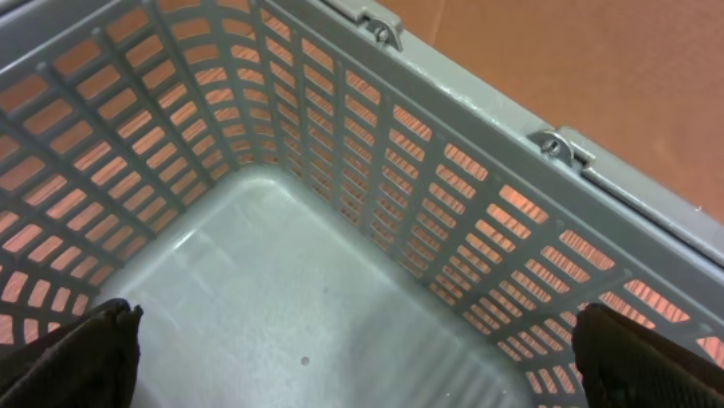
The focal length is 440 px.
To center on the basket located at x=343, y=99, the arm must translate left.
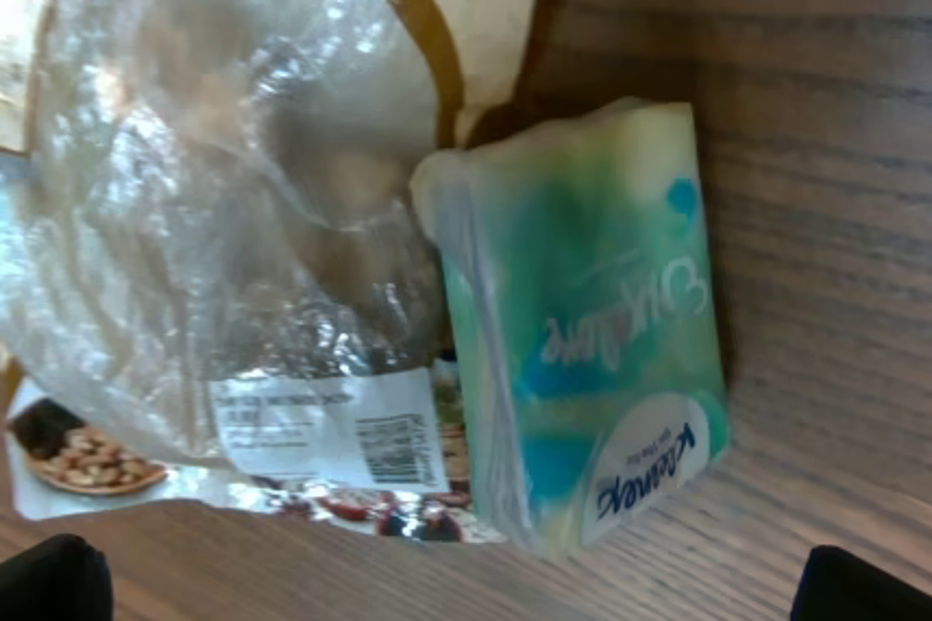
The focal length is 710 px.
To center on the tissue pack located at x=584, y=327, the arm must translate right.
